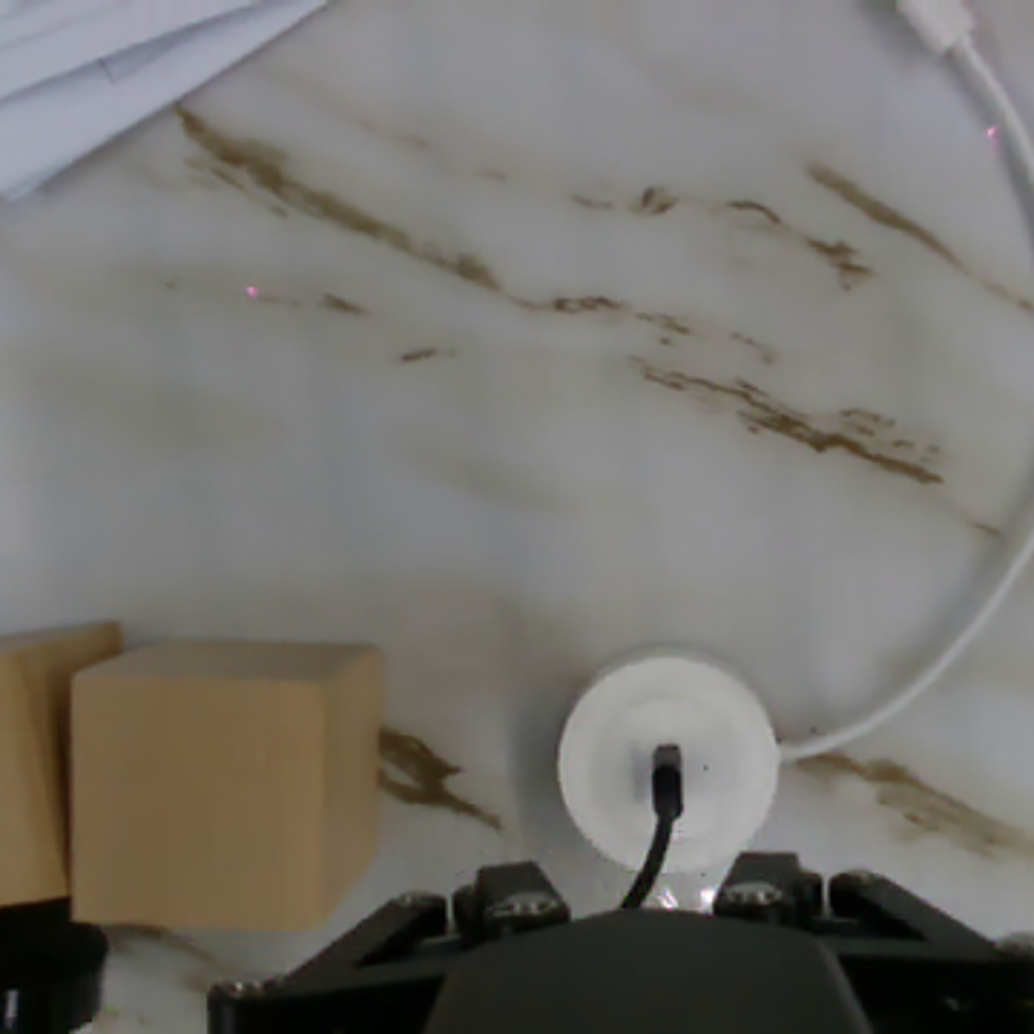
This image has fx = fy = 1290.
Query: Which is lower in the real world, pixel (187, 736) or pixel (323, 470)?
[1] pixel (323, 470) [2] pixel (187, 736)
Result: [1] pixel (323, 470)
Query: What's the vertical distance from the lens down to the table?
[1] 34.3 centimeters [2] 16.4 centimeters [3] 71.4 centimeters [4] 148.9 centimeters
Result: [1] 34.3 centimeters
